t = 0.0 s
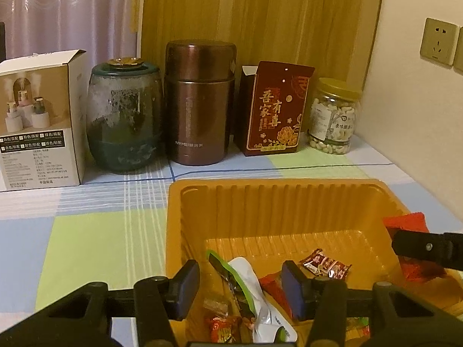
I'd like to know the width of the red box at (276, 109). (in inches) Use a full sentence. The span of the red box at (276, 109) from edge to edge is 4.5 inches.
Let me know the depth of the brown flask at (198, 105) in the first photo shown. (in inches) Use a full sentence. The camera is separated from the brown flask at (198, 105) in the first photo shown by 15.8 inches.
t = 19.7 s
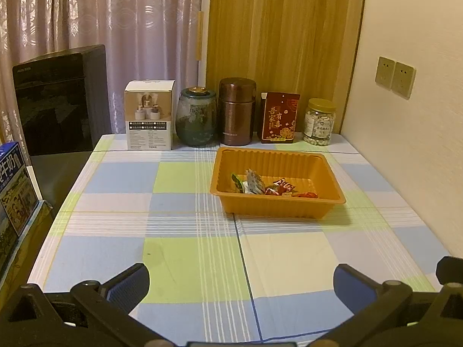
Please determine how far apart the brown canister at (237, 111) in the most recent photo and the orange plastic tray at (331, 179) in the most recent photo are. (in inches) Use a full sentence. In the real scene, the brown canister at (237, 111) in the most recent photo and the orange plastic tray at (331, 179) in the most recent photo are separated by 13.8 inches, point to point.
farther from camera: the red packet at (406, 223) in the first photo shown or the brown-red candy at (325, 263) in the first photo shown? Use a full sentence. Given the red packet at (406, 223) in the first photo shown and the brown-red candy at (325, 263) in the first photo shown, the farther one from the lens is the brown-red candy.
